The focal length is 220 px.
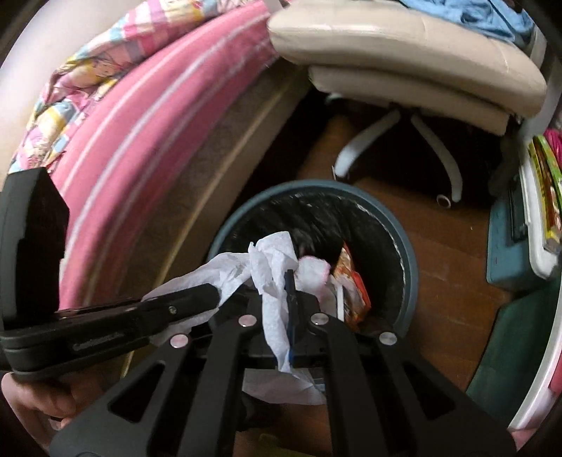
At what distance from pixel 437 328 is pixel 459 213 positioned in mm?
333

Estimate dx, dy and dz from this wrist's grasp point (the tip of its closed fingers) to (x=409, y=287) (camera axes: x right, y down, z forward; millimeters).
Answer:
(147, 35, 84)

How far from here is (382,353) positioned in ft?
0.195

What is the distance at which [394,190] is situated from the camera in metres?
0.568

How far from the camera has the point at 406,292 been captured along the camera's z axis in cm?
21.8

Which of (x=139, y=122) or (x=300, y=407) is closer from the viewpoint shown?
(x=139, y=122)

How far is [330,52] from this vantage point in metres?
0.221

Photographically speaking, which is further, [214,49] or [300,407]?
[300,407]

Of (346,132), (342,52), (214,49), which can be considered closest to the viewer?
(342,52)

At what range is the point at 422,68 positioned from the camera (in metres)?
0.173

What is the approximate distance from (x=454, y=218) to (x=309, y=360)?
643 millimetres

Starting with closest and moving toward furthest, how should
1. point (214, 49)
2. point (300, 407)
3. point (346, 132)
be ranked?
1. point (214, 49)
2. point (300, 407)
3. point (346, 132)

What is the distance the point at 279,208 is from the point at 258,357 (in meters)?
0.271

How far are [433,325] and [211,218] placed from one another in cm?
59.3

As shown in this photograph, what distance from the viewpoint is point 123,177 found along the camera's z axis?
0.258 meters

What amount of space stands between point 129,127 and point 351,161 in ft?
1.690

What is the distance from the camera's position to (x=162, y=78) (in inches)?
10.66

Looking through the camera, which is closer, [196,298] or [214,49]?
[196,298]

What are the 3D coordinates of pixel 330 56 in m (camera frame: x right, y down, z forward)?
(0.068, -0.237, 0.228)

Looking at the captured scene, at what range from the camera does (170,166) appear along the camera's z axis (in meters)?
0.322

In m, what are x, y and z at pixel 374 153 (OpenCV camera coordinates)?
(0.297, -0.233, 0.626)

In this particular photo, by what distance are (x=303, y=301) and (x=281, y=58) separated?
23.22 inches

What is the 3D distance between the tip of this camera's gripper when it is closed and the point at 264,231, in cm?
22.4

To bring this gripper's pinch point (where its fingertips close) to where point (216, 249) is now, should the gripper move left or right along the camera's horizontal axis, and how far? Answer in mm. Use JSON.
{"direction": "left", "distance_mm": 93}

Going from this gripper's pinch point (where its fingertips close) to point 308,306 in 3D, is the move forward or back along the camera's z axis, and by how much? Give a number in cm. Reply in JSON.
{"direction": "back", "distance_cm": 3.7}

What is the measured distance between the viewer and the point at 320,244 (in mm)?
409

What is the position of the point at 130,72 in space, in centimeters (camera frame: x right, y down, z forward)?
(-53.3, -54.0, 47.2)
